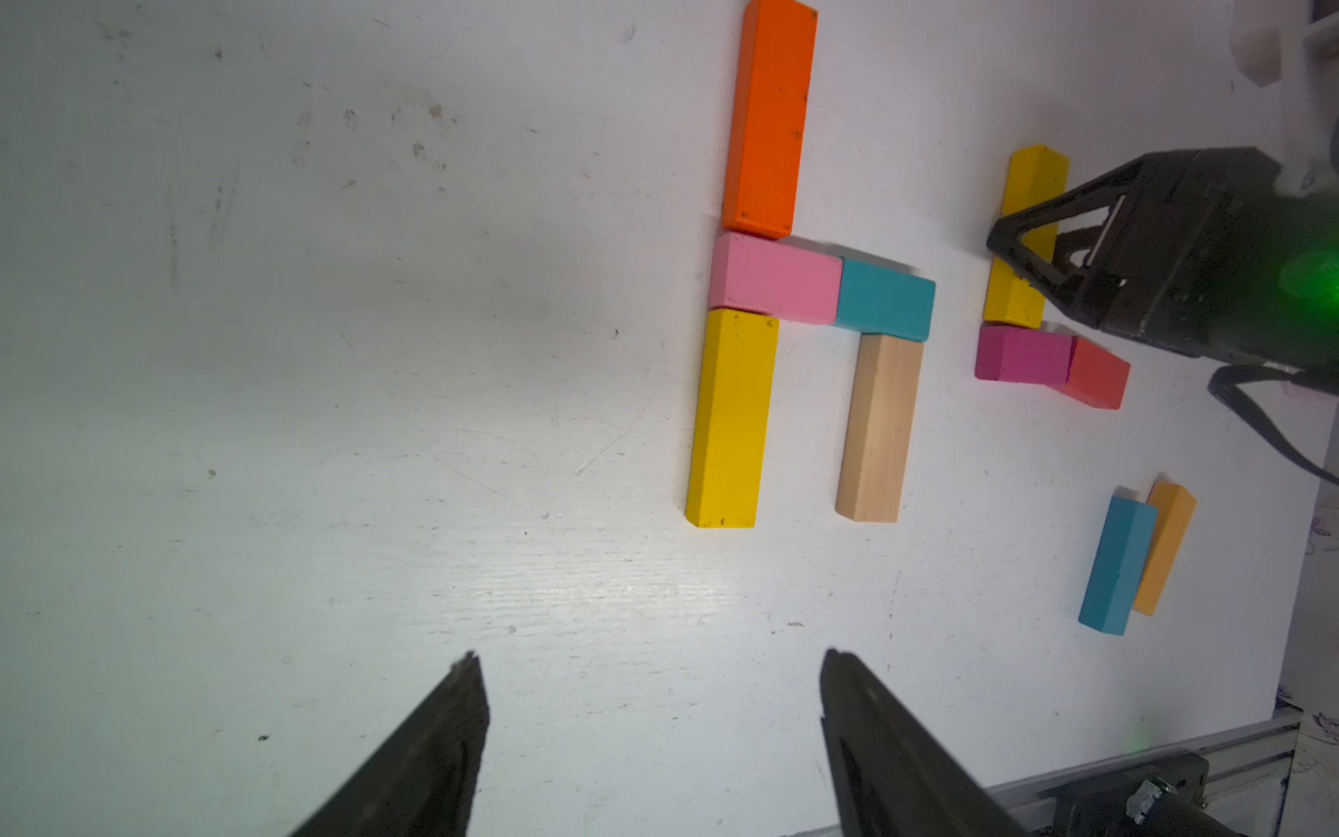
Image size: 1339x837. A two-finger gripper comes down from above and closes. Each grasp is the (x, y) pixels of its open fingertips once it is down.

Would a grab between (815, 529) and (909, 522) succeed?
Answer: No

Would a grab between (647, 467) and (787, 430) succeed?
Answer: Yes

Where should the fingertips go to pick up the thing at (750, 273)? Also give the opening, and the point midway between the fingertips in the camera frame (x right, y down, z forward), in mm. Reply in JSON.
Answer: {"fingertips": [[812, 372], [847, 219]], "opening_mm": 70, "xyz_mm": [80, -52, 225]}

